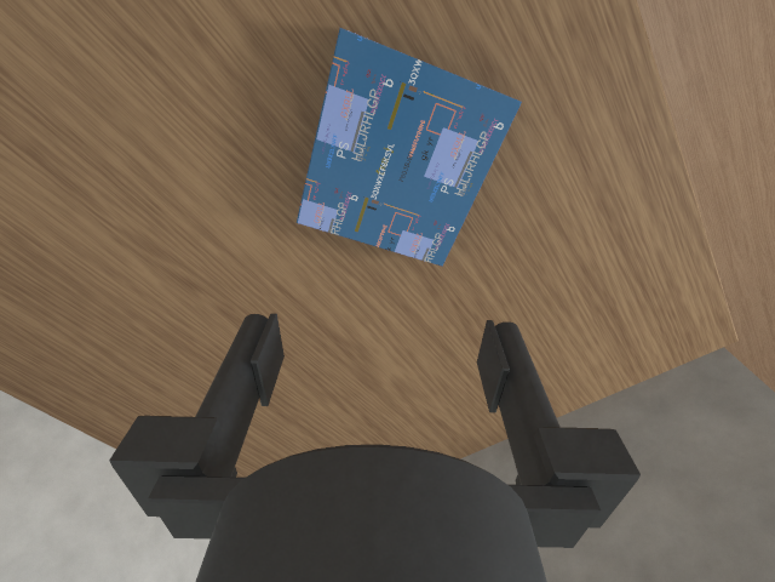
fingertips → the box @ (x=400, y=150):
19.7 cm
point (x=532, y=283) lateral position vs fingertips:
right 15.4 cm
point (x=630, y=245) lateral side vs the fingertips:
right
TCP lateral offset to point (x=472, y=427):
right 12.1 cm
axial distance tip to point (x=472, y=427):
21.9 cm
